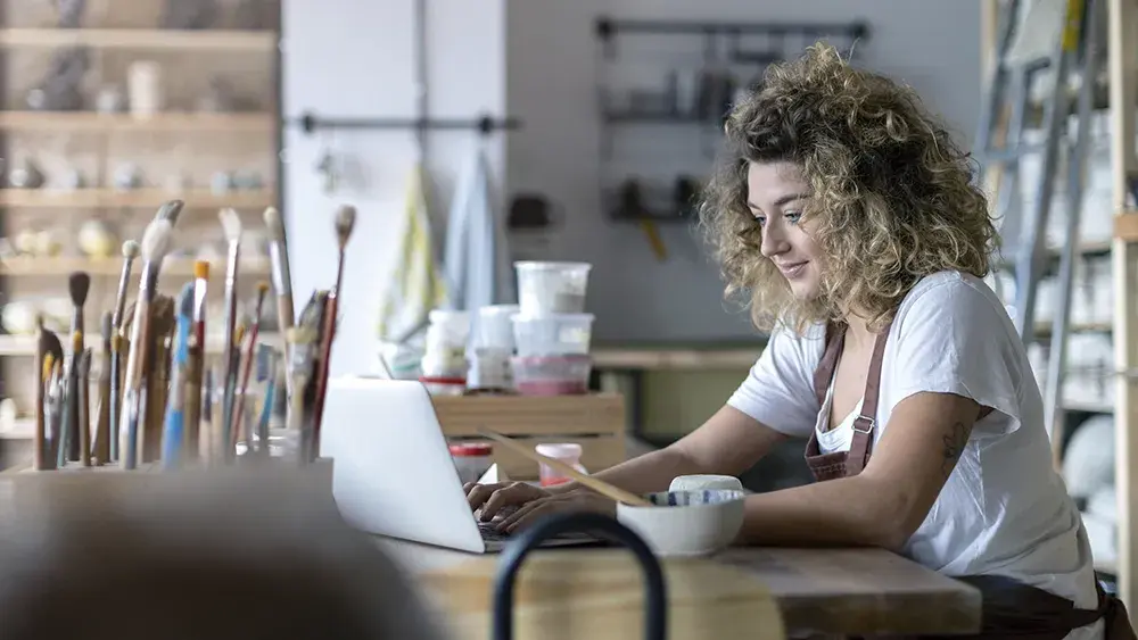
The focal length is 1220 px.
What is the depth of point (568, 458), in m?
1.896
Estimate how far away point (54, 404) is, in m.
1.271
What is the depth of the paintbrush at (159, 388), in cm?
122.2
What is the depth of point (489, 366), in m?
2.533
